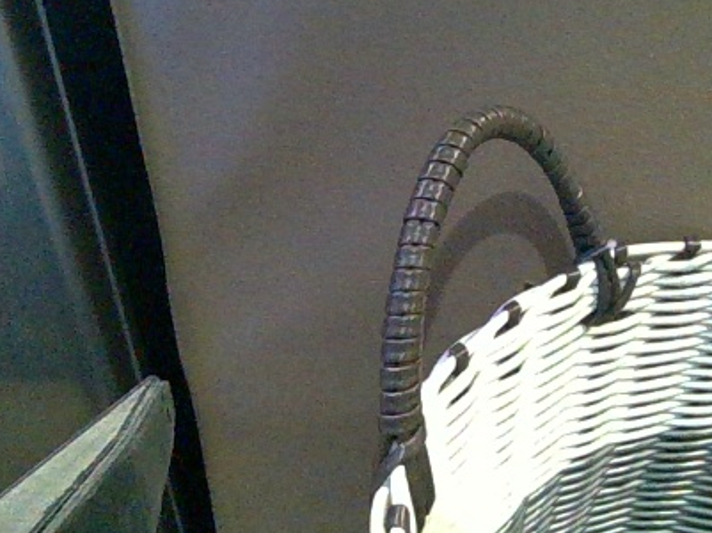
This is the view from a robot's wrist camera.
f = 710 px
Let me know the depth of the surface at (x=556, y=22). It's 10 inches away.
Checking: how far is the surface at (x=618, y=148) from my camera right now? The depth is 12 inches.
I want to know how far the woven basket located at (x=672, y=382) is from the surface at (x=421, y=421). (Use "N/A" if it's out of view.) 8 inches or so.
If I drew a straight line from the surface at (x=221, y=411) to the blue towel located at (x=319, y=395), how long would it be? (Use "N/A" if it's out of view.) N/A
